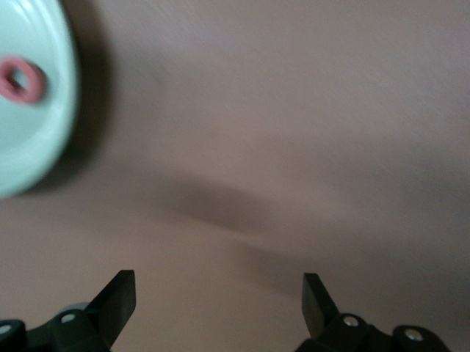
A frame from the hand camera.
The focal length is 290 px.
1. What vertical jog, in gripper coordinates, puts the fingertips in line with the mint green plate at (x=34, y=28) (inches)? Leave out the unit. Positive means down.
-6
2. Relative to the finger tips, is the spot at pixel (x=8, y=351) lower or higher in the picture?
lower
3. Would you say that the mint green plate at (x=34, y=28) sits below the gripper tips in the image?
no
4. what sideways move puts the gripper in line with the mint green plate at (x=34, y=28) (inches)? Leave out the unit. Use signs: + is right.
-5
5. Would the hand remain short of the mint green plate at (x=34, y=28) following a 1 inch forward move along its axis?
yes
